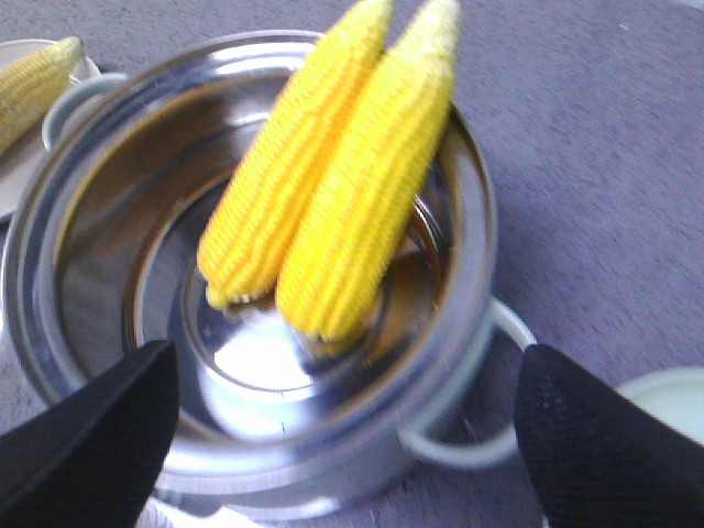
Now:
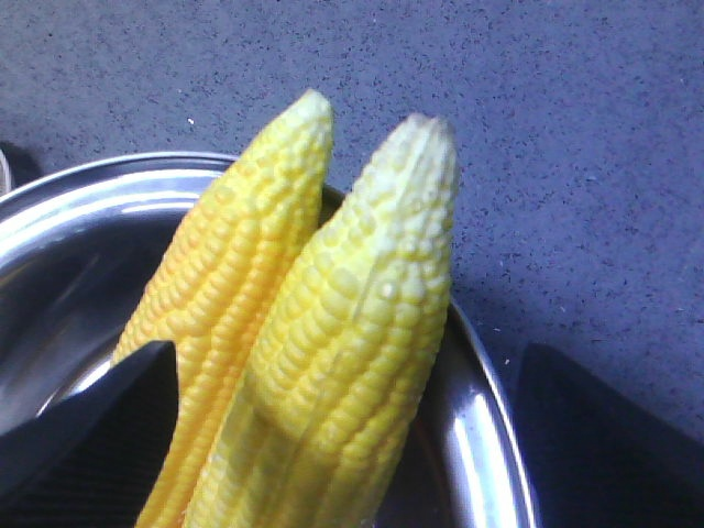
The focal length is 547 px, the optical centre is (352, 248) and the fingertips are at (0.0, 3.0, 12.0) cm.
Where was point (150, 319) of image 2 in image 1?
[288, 109]
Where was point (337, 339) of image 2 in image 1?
[403, 94]
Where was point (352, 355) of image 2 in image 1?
[410, 101]
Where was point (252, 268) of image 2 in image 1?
[349, 77]
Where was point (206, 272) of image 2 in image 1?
[324, 79]
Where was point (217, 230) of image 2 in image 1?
[331, 57]
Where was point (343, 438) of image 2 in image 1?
[402, 148]
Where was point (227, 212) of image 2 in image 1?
[336, 47]
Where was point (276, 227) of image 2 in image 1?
[361, 56]
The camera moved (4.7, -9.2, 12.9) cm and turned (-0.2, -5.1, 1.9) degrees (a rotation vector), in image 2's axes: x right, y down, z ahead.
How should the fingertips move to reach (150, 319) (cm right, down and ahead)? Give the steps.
Same point in image 1: (288, 109)
Lens distortion: small
With the camera's turn undone = (288, 109) rotated by (0.2, 5.1, -1.9) degrees = (332, 109)
Parallax in y = 109 - 319 = -210 px
Pixels from centre = 109 - 248 = -139 px
Depth = (focal length · move down - pixels from centre · move ahead) / parallax = (547 · (-9.2) - (-139) · 12.9) / (-210) = (-5032.4 - (-1793.1)) / (-210) = -3239.3 / (-210) = 15.4 cm
Right of the camera = (x - centre x) · depth / focal length = (150 - 352) · 15.4 / 547 = -5.7 cm
Down from the camera = (y - centre y) · depth / focal length = (319 - 248) · 15.4 / 547 = 2.0 cm
Offset = (right, down, depth) - fingertips = (-5.7, 2.0, 15.4) - (0.0, 3.0, 12.0) = (-5.7, -1.0, 3.4) cm
Is that point where the fingertips would close? no
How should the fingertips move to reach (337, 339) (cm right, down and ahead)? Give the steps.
Same point in image 1: (403, 94)
Lens distortion: small
With the camera's turn undone = (403, 94) rotated by (0.2, 5.1, -1.9) degrees = (447, 88)
Parallax in y = 88 - 339 = -251 px
Pixels from centre = 88 - 248 = -160 px
Depth = (focal length · move down - pixels from centre · move ahead) / parallax = (547 · (-9.2) - (-160) · 12.9) / (-251) = (-5032.4 - (-2064)) / (-251) = -2968.4 / (-251) = 11.8 cm
Right of the camera = (x - centre x) · depth / focal length = (337 - 352) · 11.8 / 547 = -0.3 cm
Down from the camera = (y - centre y) · depth / focal length = (339 - 248) · 11.8 / 547 = 2.0 cm
Offset = (right, down, depth) - fingertips = (-0.3, 2.0, 11.8) - (0.0, 3.0, 12.0) = (-0.3, -1.0, -0.2) cm
Is that point where the fingertips would close? maybe
